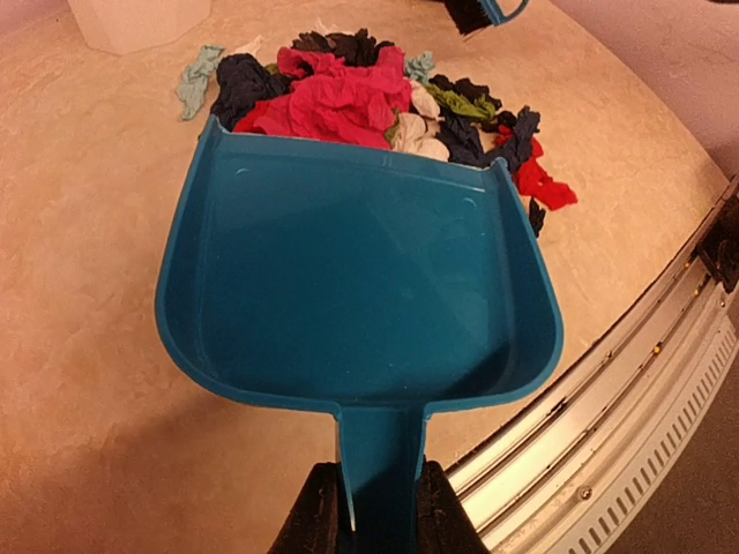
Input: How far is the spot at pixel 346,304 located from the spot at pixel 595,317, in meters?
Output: The distance separating the spot at pixel 346,304 and the spot at pixel 595,317 is roughly 0.253 m.
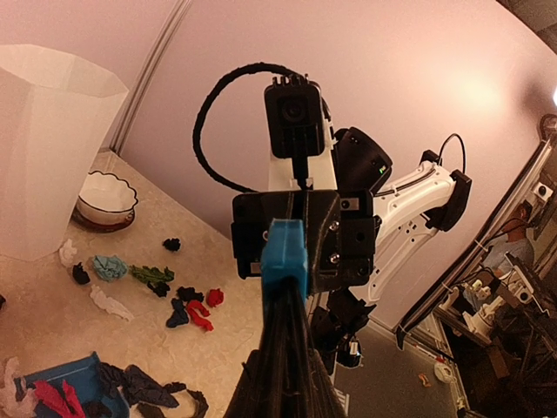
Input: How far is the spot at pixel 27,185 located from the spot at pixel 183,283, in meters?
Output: The distance separating the spot at pixel 27,185 and the spot at pixel 183,283 is roughly 0.338 m.
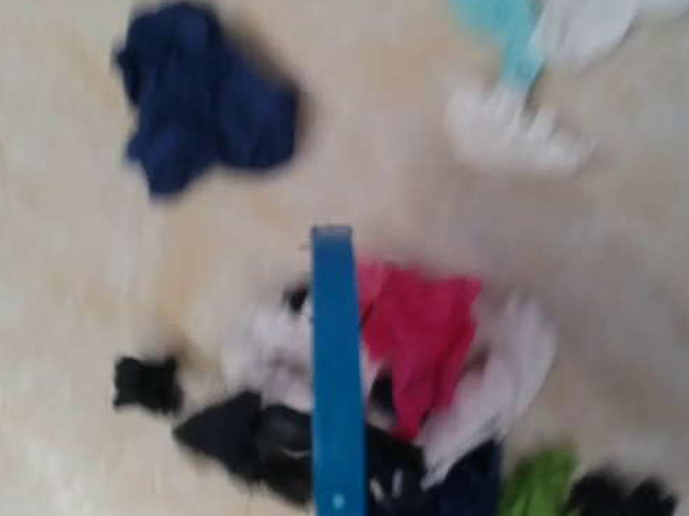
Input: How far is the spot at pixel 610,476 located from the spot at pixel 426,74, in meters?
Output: The distance separating the spot at pixel 610,476 and the spot at pixel 426,74 is roughly 0.169 m.
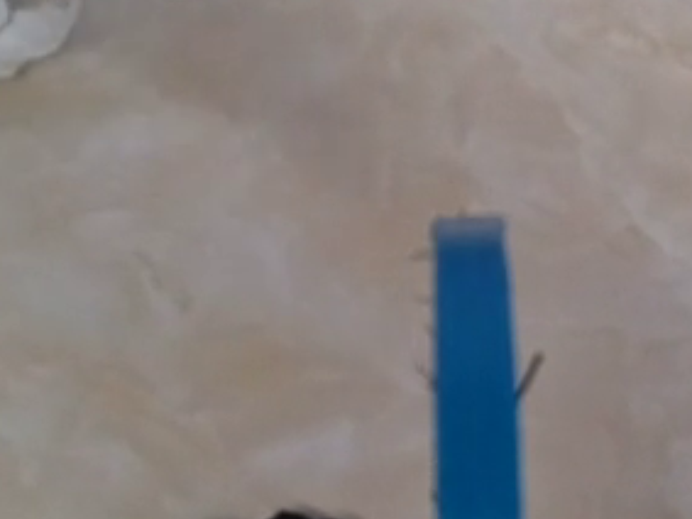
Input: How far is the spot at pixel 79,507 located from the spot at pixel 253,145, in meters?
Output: The distance separating the spot at pixel 79,507 and the spot at pixel 253,145 is roughly 0.092 m.
